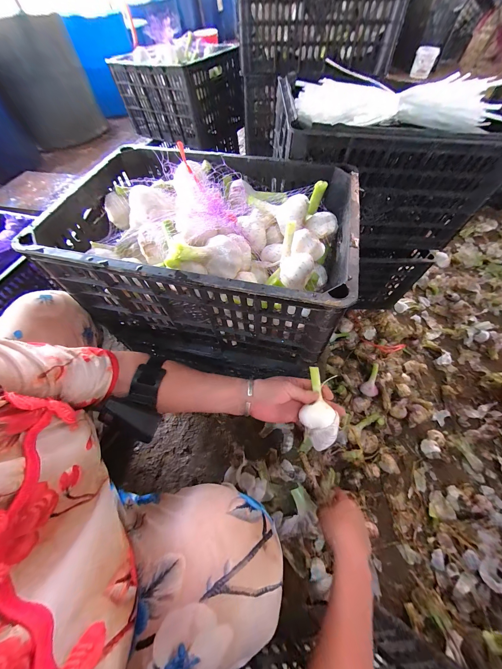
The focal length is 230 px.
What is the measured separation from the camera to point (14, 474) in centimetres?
16.9

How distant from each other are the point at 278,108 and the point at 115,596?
0.832 meters

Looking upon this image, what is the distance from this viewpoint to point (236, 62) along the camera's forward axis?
32.86 inches

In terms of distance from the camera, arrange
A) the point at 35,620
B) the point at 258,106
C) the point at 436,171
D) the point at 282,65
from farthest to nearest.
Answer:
1. the point at 258,106
2. the point at 282,65
3. the point at 436,171
4. the point at 35,620

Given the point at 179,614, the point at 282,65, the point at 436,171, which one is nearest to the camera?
the point at 179,614

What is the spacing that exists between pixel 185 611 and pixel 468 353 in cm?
101.6

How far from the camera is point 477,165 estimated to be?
40.1cm

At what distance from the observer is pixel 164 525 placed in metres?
0.246

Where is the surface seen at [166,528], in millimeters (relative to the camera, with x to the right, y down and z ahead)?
(-85, 198, 241)

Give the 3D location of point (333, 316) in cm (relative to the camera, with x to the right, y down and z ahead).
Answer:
(9.8, -2.1, 26.7)

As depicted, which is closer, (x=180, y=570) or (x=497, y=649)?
(x=180, y=570)

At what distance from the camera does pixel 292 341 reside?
359mm

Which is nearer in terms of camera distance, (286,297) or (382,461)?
(286,297)

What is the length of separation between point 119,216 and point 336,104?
39.8cm

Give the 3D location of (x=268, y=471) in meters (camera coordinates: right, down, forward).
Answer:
(0.042, 0.317, 0.536)

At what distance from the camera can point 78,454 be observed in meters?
0.226

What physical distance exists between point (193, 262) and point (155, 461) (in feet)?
1.657

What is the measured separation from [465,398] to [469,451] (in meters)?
0.162

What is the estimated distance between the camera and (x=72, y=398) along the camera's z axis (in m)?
0.249

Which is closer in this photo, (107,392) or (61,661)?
(61,661)

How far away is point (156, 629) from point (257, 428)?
1.306 feet

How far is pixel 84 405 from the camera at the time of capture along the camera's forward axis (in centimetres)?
27.7

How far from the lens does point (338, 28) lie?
0.573m
